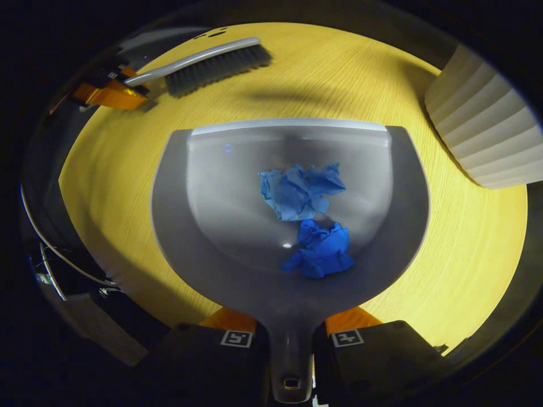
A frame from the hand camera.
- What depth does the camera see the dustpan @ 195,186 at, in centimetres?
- Approximately 15.4cm.
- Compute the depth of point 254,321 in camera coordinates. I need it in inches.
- 3.2in from the camera.
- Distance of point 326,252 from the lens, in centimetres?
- It's 12.7cm away.
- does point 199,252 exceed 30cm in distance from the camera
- No.
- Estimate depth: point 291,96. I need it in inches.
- About 6.4in.
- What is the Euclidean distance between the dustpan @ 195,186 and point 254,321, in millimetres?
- They're about 130mm apart.
